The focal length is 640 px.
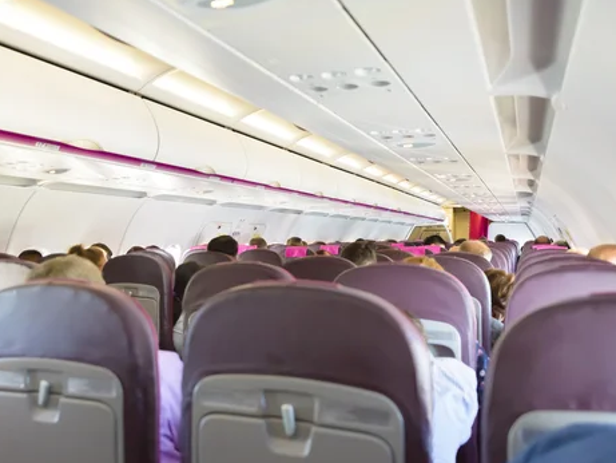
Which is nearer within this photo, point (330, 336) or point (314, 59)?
point (330, 336)

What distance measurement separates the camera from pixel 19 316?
207 centimetres

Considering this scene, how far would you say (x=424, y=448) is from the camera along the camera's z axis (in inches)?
64.8

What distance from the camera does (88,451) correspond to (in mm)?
2027

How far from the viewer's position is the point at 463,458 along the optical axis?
114 inches

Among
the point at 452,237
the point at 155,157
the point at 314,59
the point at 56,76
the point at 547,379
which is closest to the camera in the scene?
the point at 547,379

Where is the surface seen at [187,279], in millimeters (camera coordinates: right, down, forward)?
(-1033, 407, 5435)

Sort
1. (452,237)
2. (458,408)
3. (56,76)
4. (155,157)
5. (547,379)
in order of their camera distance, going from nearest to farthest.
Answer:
(547,379) → (458,408) → (56,76) → (155,157) → (452,237)

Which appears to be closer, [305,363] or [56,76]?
[305,363]

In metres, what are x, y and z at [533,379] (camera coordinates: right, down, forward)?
(0.54, 0.35, 1.52)

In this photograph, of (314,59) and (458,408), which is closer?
(458,408)

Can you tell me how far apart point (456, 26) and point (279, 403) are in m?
2.65

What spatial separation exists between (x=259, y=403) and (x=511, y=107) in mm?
6378

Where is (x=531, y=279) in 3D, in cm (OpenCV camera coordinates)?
(110, 23, 315)

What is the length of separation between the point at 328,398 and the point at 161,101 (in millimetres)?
6082

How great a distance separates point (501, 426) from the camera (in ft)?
5.16

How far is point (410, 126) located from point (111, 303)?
5.62 metres

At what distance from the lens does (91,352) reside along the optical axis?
1.97m

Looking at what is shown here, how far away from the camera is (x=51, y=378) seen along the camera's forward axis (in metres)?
2.07

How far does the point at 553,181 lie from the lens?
36.0 feet

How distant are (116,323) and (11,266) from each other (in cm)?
243

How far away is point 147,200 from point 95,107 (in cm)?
437

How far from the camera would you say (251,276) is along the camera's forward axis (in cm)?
392
